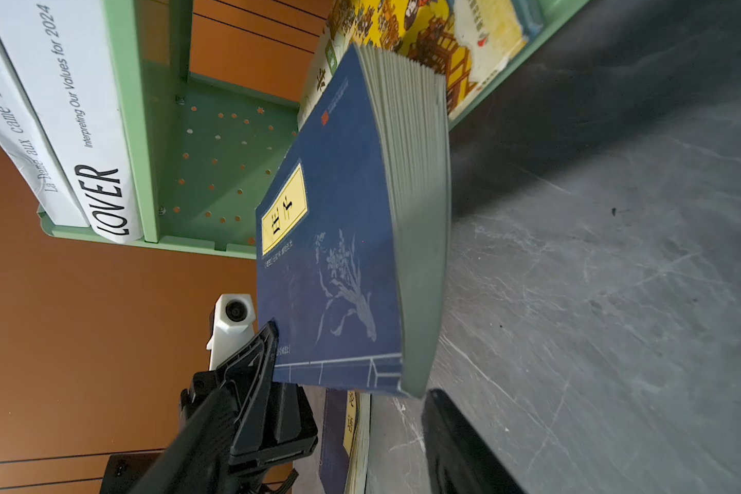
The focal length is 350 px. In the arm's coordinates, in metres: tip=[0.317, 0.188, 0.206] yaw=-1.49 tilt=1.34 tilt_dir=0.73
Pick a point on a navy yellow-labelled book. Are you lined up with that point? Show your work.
Navy yellow-labelled book: at (353, 213)
Where the gripper would land if lowered vertically: (725, 402)
Error right in the picture ≈ -0.024 m
Error up in the picture ≈ 0.069 m
Picture right, in the arm's axes = (cos(yaw), sin(yaw)) = (cos(-1.49), sin(-1.49)) = (0.081, -0.997)
Picture up, in the arm's axes = (-sin(yaw), cos(yaw)) = (0.997, 0.081)
Move = error right × picture right + error up × picture up = -0.024 × (0.081, -0.997) + 0.069 × (0.997, 0.081) = (0.067, 0.030) m
Goal = tip + move = (0.317, 0.188) + (0.067, 0.030) = (0.384, 0.218) m
Distance to move = √(0.067² + 0.030²) = 0.073 m
Lined up (within 0.02 m)? 0.073 ≥ 0.02, so no
